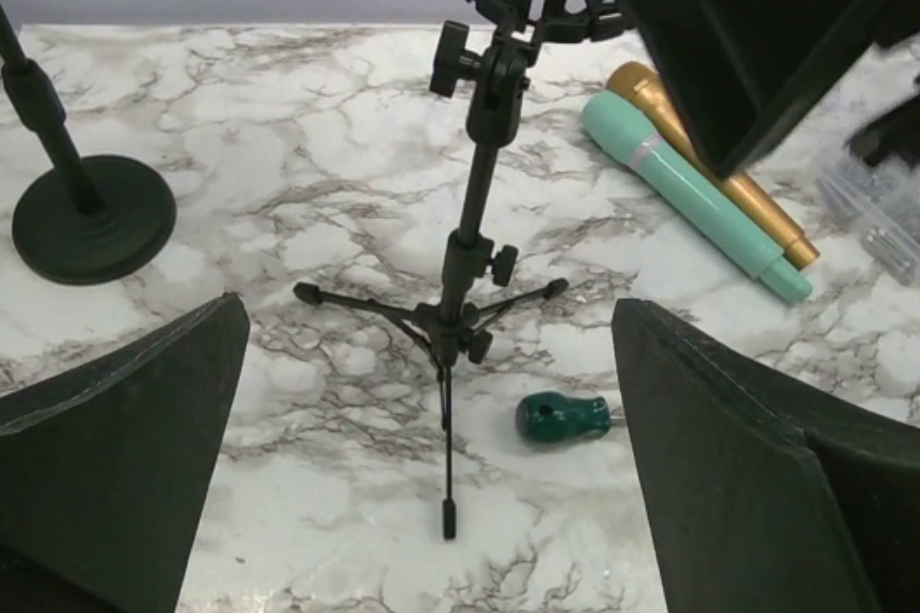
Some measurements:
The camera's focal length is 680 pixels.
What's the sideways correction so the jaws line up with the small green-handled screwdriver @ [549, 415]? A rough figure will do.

The side offset from the fingertips to the small green-handled screwdriver @ [549, 415] works out to 6 cm right.

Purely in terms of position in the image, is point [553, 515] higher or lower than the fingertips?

Point [553, 515] is lower in the image.

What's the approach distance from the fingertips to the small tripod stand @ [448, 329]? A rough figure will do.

Only counting the approach direction, the small tripod stand @ [448, 329] is forward of the fingertip plane by 14 cm.

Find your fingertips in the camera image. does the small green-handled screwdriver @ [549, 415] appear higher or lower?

In the camera image, the small green-handled screwdriver @ [549, 415] appears lower than the fingertips.

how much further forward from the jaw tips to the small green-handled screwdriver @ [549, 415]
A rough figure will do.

Along the tool axis, the small green-handled screwdriver @ [549, 415] sits beyond the tool tip by 10 cm.

